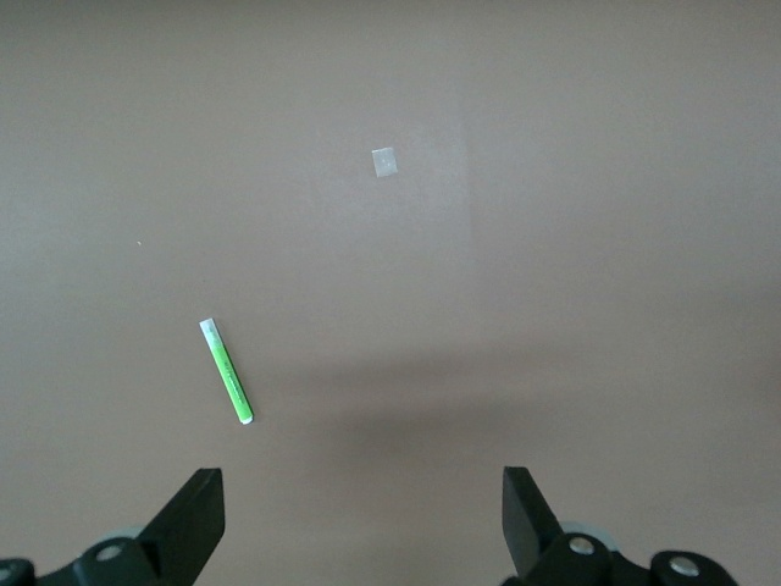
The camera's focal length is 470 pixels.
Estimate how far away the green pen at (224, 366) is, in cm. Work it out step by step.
Actual size: about 13.2 cm
Endpoints: (205, 319), (248, 422)
Apparent size = sqrt((248 - 205)^2 + (422 - 319)^2) = 112 px
Distance from the camera = focal length * actual size / apparent size = 470 * 13.2 / 112 = 55.4 cm
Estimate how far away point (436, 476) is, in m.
0.563
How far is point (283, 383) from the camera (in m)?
0.563
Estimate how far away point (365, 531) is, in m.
0.574
